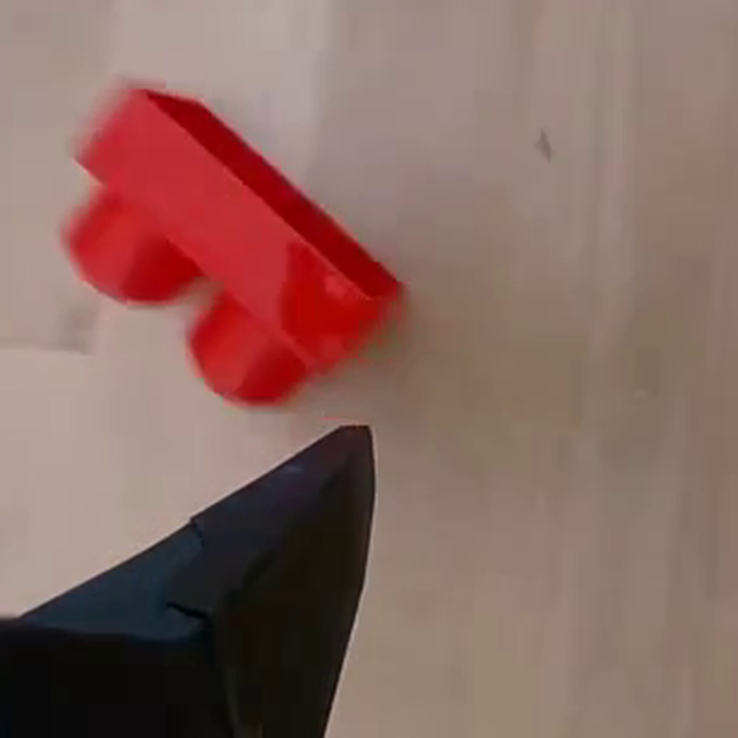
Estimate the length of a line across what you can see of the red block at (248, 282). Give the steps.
Actual size: about 5.8 cm
Edge pixels: (88, 143), (337, 359)
Size in the image = sqrt((337 - 88)^2 + (359 - 143)^2) = 330 px
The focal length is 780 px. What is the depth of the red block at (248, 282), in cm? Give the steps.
Distance from the camera = focal length * actual size / size in the image = 780 * 5.8 / 330 = 13.7 cm
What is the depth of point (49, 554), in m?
0.174
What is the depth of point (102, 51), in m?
0.164
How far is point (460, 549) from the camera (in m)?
0.177
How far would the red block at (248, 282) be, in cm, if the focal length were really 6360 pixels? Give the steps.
Distance from the camera = focal length * actual size / size in the image = 6360 * 5.8 / 330 = 111.8 cm
